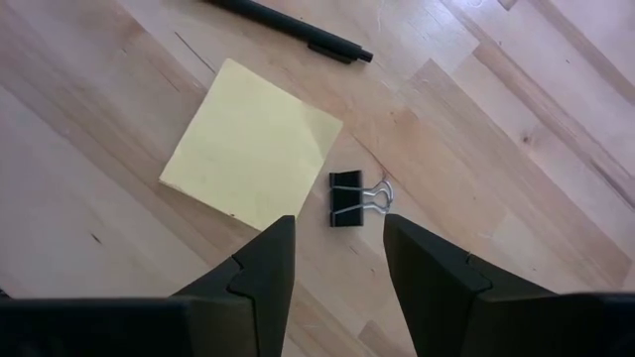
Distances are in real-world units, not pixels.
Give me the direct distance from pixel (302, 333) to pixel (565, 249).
approx 19.7 centimeters
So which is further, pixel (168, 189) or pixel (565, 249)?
It would be pixel (565, 249).
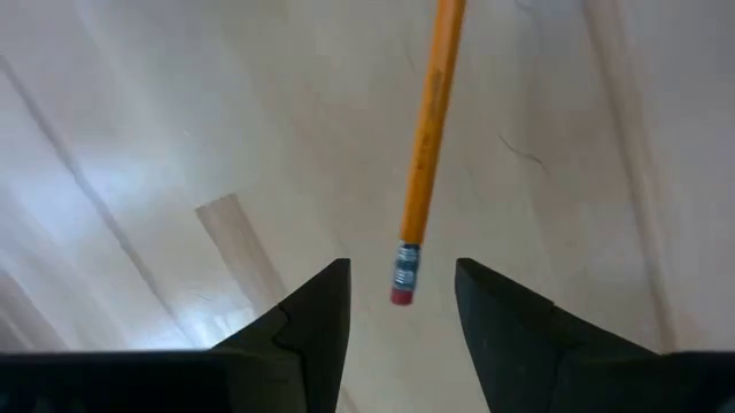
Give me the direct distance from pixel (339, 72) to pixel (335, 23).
approx 1.6 centimeters
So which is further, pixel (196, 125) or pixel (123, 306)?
It would be pixel (123, 306).
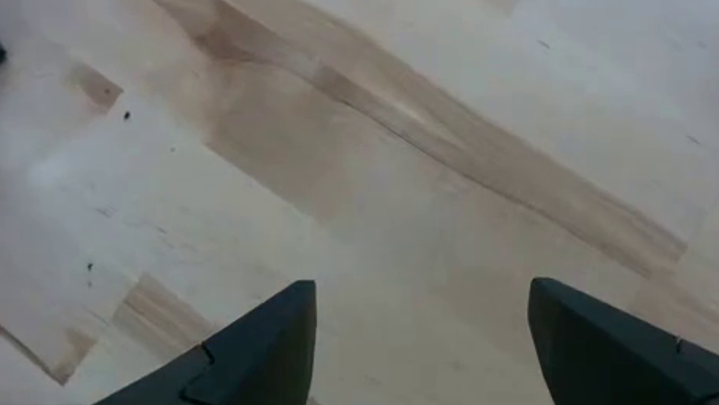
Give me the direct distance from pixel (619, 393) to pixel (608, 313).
approx 1.6 centimeters
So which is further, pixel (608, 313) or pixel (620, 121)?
It would be pixel (620, 121).
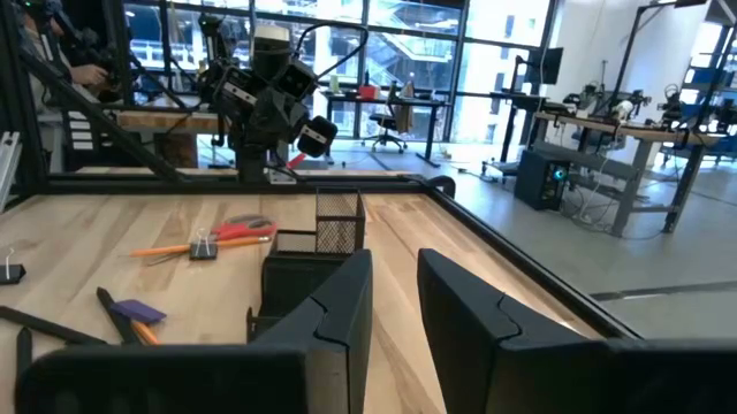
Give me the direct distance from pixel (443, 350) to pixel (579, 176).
approx 381.4 centimeters
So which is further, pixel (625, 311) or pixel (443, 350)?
It would be pixel (625, 311).
